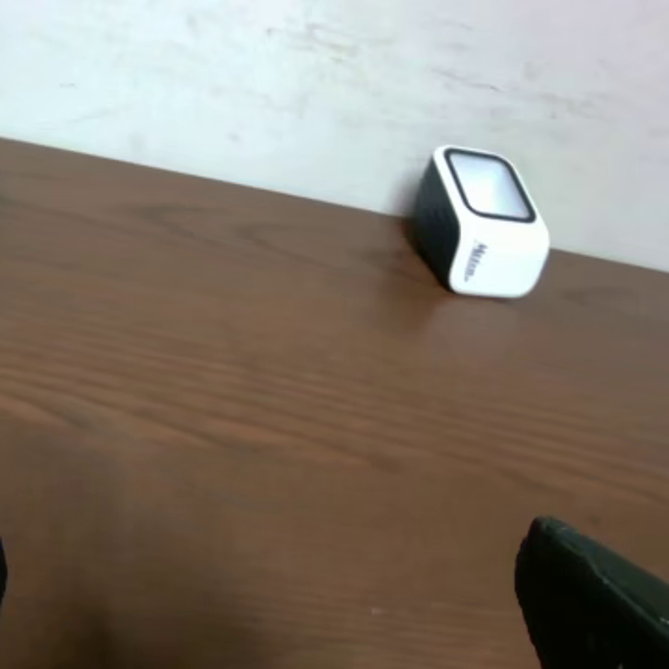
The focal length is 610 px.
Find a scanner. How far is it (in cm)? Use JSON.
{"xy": [487, 222], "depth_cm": 47.5}
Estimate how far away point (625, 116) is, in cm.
55.2
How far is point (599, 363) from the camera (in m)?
0.464
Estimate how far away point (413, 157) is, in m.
0.574
